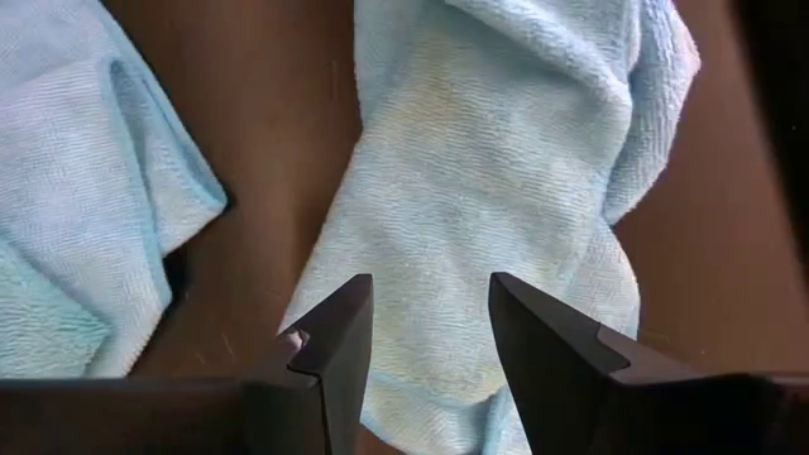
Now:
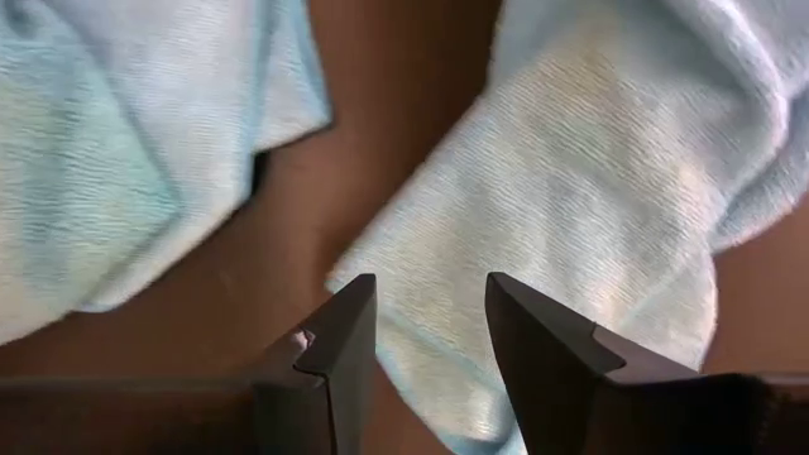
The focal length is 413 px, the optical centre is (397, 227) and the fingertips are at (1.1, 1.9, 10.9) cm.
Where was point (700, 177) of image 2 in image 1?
[573, 164]
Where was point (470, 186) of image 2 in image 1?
[369, 232]
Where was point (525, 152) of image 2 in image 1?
[407, 187]
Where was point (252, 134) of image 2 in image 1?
[156, 240]
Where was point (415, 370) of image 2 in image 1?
[380, 409]
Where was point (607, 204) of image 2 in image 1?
[496, 213]
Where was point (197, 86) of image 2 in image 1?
[87, 212]
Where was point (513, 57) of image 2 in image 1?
[371, 100]
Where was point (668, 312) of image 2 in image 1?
[590, 289]
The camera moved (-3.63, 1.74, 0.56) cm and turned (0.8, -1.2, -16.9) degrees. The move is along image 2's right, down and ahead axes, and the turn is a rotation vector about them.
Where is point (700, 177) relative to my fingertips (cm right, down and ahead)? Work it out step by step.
In image 1: (573, 164)
Lens distortion: small
Corrected for the turn = (573, 164) rotated by (-0.8, 1.2, 16.9) degrees = (593, 225)
Disparity in x = 593 − 700 = -107 px
Pixels from centre = 593 − 397 = 196 px
Depth = (focal length × move right − pixels from centre × move ahead) / disparity = (413 × (-3.63) − 196 × 0.56) / (-107) = (-1499.19 − 109.76) / (-107) = -1608.95 / (-107) = 15.0 cm
Right of the camera ≈ 11.2 cm
Down from the camera ≈ -1.8 cm
From the fingertips = (right, down, depth) − fingertips = (11.2, -1.8, 15.0) − (1.1, 1.9, 10.9) = (10.1, -3.7, 4.1) cm
Between the fingers? no
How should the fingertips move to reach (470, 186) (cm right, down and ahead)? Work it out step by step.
In image 1: (369, 232)
Lens distortion: small
Corrected for the turn = (369, 232) rotated by (-0.8, 1.2, 16.9) degrees = (376, 231)
Disparity in x = 376 − 470 = -94 px
Pixels from centre = 376 − 397 = -21 px
Depth = (focal length × move right − pixels from centre × move ahead) / disparity = (413 × (-3.63) − (-21) × 0.56) / (-94) = (-1499.19 − (-11.76)) / (-94) = -1487.43 / (-94) = 15.8 cm
Right of the camera = (x − centre x) × depth / focal length = (470 − 397) × 15.8 / 413 = 2.8 cm
Down from the camera = (y − centre y) × depth / focal length = (186 − 227) × 15.8 / 413 = -1.6 cm
From the fingertips = (right, down, depth) − fingertips = (2.8, -1.6, 15.8) − (1.1, 1.9, 10.9) = (1.7, -3.5, 4.9) cm
Between the fingers? no
